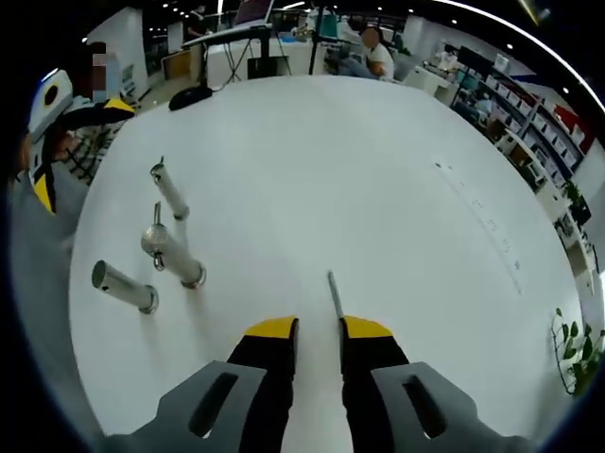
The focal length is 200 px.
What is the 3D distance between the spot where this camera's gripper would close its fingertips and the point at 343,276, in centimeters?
4.6

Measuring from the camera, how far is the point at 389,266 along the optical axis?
16.9 centimetres

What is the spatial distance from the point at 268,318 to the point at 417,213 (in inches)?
7.50

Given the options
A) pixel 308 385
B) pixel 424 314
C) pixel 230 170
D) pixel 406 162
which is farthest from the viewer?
pixel 406 162

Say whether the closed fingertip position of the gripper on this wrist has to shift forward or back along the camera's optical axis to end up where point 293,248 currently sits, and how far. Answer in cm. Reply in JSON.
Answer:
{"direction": "forward", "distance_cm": 4.3}

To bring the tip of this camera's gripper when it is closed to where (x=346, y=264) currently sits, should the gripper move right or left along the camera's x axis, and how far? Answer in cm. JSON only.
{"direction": "right", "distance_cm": 2.5}

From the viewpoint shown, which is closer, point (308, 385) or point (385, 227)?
point (308, 385)

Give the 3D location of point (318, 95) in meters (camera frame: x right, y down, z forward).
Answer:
(0.013, -0.300, 0.375)

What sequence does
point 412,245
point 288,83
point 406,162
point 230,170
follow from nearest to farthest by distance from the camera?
1. point 412,245
2. point 230,170
3. point 406,162
4. point 288,83

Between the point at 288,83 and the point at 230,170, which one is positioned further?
the point at 288,83

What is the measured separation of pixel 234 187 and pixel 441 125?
560 mm

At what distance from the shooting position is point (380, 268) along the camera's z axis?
6.59 inches

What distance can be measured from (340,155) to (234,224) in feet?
0.530

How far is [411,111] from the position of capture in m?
0.419

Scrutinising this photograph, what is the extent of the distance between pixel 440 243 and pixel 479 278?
7.4 cm

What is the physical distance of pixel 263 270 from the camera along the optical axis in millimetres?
155

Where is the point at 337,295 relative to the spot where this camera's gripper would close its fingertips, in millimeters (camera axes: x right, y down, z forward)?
(16, -10, 24)

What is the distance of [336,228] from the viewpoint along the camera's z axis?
18.4 centimetres

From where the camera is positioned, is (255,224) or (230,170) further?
(230,170)

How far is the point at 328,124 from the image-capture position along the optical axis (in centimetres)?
29.6

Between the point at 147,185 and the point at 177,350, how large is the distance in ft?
0.668

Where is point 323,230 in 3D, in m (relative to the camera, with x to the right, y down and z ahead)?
(0.010, 0.001, 0.182)

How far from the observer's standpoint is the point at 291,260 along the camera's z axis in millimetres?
162

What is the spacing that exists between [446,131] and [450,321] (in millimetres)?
488

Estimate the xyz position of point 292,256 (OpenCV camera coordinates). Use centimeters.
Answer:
(-1.6, 2.2, 16.5)

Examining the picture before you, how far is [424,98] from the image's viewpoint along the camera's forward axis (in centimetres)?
57.8

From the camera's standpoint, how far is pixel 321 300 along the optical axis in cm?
14.7
